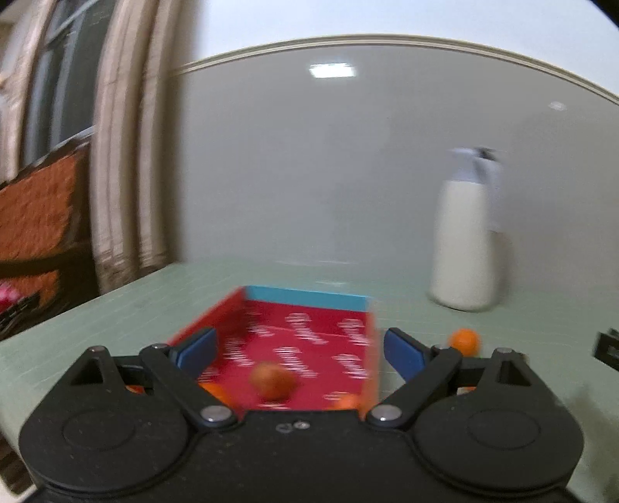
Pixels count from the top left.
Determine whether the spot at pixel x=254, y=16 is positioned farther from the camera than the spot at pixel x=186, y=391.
yep
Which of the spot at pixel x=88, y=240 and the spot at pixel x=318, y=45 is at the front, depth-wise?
the spot at pixel x=318, y=45
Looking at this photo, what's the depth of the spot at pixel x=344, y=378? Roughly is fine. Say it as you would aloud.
twenty-seven centimetres
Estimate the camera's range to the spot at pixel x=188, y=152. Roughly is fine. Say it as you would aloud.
sixty-five centimetres
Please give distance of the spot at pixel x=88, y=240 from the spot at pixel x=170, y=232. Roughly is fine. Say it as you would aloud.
twenty-five centimetres
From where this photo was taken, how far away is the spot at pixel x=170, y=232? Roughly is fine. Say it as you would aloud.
seventy-two centimetres
